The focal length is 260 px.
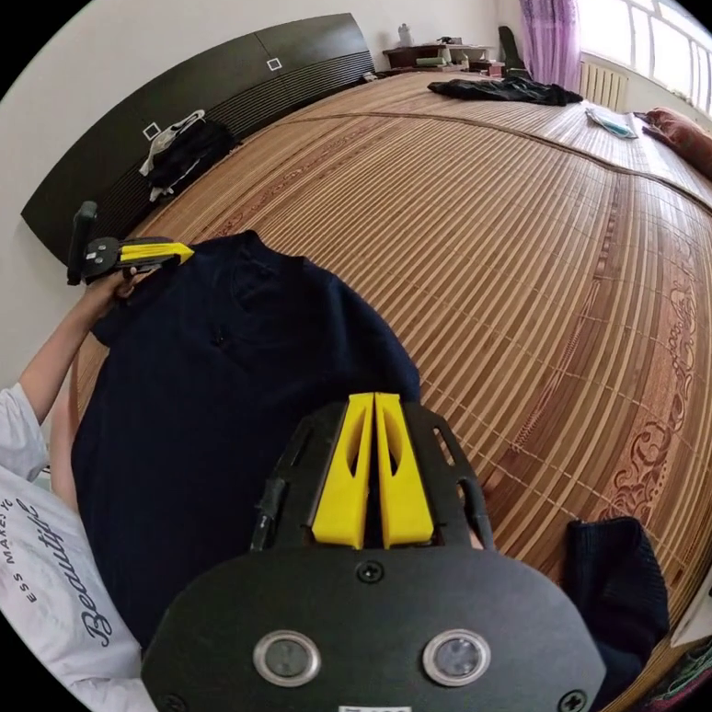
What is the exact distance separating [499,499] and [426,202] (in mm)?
382

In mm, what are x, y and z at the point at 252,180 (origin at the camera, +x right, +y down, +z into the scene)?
(-292, -479, 593)

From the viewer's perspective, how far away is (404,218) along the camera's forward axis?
0.334 meters

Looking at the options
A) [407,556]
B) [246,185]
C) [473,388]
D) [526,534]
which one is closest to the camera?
[407,556]

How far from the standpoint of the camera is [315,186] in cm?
45.3

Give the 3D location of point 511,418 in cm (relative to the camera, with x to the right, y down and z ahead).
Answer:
(13.1, 5.2, 19.0)

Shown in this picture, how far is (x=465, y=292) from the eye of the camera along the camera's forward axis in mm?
258

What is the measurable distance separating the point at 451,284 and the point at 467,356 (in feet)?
0.293

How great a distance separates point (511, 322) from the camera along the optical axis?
8.90 inches

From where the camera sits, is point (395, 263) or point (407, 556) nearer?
point (407, 556)

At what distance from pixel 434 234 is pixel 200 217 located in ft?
2.137

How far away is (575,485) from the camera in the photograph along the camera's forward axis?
14.2cm

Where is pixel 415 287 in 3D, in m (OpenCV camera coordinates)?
(0.066, -0.078, 0.280)

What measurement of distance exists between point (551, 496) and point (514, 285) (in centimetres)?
21.1

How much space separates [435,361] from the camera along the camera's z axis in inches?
9.26

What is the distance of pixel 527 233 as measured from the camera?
0.871 ft

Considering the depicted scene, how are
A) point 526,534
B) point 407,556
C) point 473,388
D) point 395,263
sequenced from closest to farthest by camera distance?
point 407,556 < point 526,534 < point 473,388 < point 395,263

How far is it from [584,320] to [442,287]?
0.159 meters

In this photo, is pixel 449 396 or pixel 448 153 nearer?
pixel 449 396

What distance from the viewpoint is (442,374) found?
0.227 metres

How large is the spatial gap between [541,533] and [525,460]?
62 mm

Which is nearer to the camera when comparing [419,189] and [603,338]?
[603,338]

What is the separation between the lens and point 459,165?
36.4 cm
